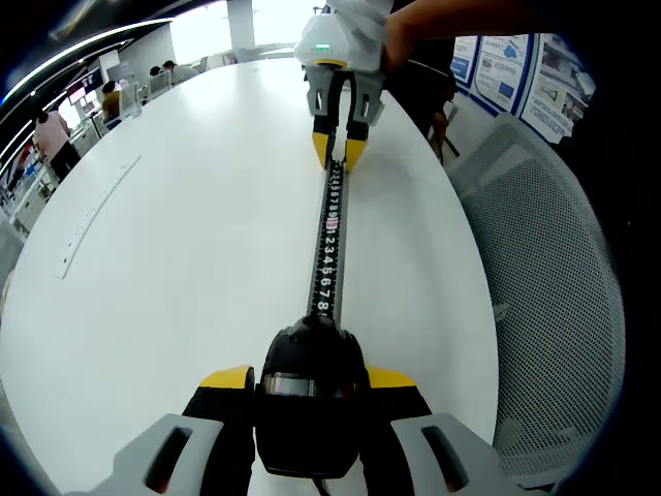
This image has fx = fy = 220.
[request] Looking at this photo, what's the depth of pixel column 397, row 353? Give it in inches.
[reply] Estimated at 6.0 inches.
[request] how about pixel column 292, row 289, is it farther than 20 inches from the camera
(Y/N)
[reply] N
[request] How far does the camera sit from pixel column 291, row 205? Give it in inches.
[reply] The depth is 9.0 inches.
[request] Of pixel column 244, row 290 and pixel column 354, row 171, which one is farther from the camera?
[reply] Pixel column 354, row 171 is deeper.
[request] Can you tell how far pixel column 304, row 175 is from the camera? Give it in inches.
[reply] That's 10.2 inches.
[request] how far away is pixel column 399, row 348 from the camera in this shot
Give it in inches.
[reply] Close to 6.1 inches.
